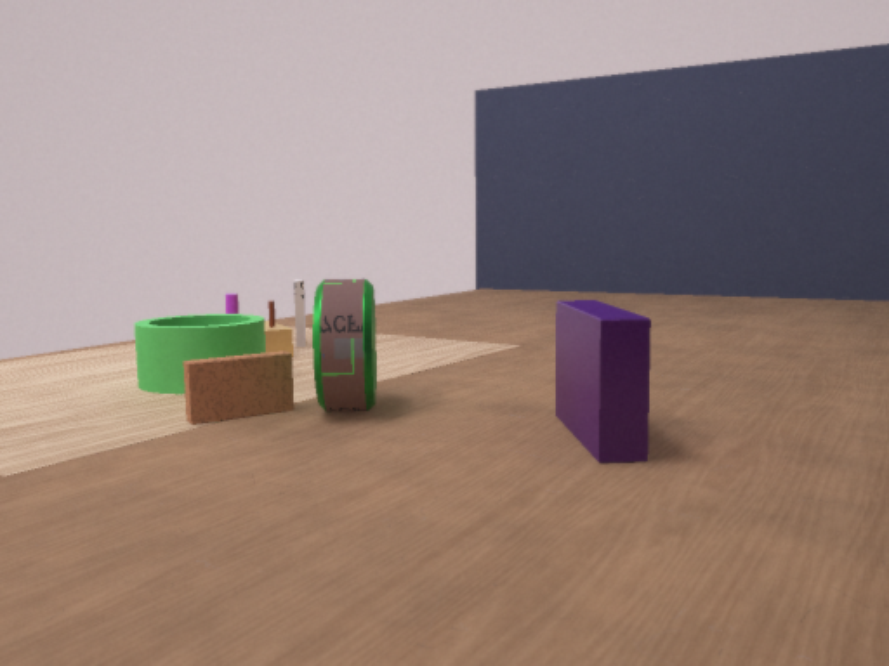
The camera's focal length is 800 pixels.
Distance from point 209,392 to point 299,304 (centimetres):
31 centimetres
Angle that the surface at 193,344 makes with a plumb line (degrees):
0 degrees
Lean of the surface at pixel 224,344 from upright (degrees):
0 degrees
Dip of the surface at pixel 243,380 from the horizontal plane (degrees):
90 degrees
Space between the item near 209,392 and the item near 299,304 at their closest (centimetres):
28 centimetres
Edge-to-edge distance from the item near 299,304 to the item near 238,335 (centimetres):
13 centimetres
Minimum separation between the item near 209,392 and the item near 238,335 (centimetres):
8 centimetres
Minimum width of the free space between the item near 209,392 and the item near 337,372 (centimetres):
2 centimetres
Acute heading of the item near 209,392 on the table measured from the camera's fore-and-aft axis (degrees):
57 degrees
